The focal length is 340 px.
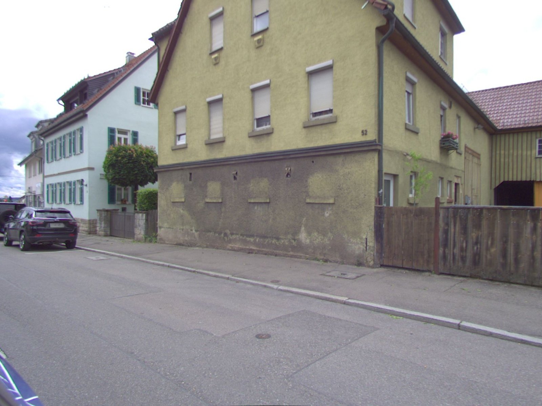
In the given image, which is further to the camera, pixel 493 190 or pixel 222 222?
pixel 493 190

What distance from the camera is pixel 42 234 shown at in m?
12.4

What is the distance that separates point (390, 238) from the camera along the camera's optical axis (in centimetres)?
772

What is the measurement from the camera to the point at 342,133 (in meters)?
8.49

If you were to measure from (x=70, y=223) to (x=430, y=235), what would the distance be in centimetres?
1272

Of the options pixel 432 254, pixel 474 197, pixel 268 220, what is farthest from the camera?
pixel 474 197

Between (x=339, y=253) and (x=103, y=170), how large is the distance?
645 inches

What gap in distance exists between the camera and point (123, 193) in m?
20.8

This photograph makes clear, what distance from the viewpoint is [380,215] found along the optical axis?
7886 mm

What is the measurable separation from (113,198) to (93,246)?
655 cm

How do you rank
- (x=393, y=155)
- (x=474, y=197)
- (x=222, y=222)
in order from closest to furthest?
(x=393, y=155)
(x=222, y=222)
(x=474, y=197)

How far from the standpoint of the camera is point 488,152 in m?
20.1

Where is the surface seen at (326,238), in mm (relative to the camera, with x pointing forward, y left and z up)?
(8843, -1452, -910)

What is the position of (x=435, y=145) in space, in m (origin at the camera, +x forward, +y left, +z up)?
(11.55, -5.64, 1.91)

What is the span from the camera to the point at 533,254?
6.06 metres

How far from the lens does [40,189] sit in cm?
2706

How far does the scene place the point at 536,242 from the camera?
602 cm

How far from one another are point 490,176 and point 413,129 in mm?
14081

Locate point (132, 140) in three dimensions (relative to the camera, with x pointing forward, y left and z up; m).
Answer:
(21.00, 8.61, 3.75)

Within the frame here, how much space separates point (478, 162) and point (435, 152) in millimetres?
8195

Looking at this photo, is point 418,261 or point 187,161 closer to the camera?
point 418,261

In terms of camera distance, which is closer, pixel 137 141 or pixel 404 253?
pixel 404 253

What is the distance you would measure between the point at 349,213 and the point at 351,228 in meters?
0.37
